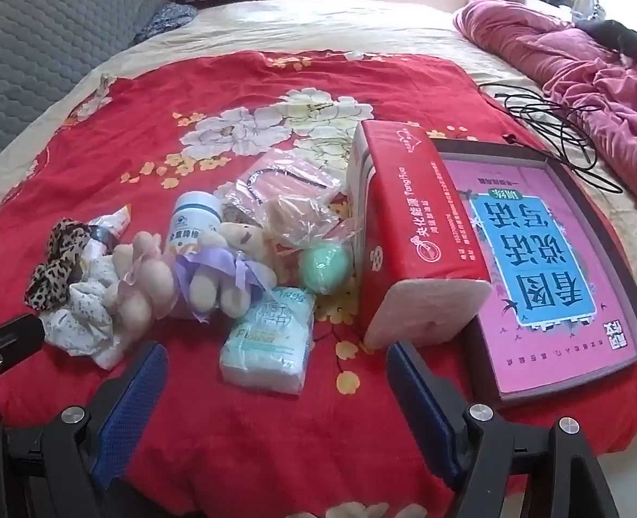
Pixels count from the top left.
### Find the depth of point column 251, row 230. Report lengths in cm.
Roughly 25.8cm.

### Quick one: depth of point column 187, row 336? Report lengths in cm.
About 23.8cm.

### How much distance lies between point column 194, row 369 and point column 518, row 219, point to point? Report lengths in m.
0.359m or so.

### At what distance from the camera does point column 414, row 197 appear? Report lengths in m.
Its depth is about 0.226m.

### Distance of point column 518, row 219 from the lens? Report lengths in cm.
About 33.0cm from the camera.

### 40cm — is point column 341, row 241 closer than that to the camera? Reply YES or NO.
YES

